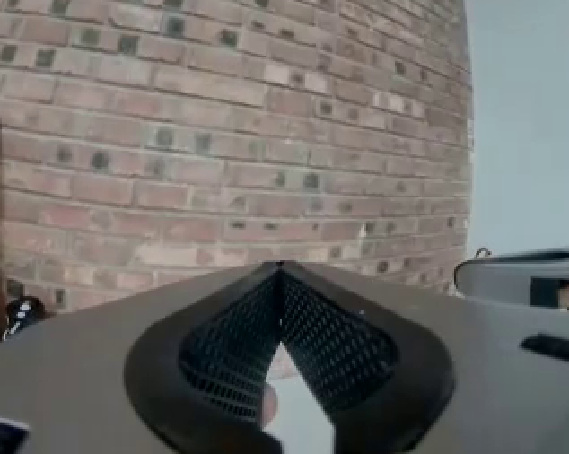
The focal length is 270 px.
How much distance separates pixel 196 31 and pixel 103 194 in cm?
37.8

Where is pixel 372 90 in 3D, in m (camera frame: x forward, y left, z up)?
(0.638, -0.241, 0.350)

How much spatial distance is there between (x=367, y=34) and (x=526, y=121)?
639 millimetres

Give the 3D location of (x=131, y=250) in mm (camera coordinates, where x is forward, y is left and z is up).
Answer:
(507, 294, -59)

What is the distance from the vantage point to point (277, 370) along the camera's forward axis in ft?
2.34

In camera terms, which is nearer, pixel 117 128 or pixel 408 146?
pixel 117 128

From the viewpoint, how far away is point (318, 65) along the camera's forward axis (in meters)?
0.56

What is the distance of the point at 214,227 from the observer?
56.0 centimetres

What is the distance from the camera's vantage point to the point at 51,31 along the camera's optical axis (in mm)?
324

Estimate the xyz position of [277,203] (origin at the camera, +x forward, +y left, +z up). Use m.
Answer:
(0.604, 0.016, 0.050)

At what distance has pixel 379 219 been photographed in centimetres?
73.9

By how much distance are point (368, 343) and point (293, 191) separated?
0.55 metres

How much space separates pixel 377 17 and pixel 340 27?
15.8 cm

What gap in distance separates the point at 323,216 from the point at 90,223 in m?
0.50

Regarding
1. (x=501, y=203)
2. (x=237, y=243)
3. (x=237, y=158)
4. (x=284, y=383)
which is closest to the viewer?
(x=237, y=158)

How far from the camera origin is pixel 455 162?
84.2 cm

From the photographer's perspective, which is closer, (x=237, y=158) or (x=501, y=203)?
(x=237, y=158)

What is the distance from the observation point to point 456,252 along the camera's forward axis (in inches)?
36.98

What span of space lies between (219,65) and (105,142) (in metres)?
0.28

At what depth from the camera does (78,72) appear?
373 millimetres

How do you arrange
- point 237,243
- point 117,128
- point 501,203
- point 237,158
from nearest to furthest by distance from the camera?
point 117,128 → point 237,158 → point 237,243 → point 501,203

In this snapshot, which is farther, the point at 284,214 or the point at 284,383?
the point at 284,383

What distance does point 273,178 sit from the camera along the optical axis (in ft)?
1.92
